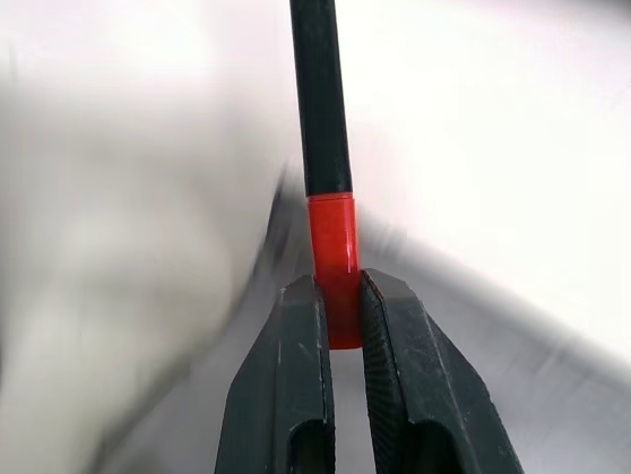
**Give the 3D distance separating the black-bodied marker @ (x=321, y=143) and the point at (x=188, y=330).**
78 mm

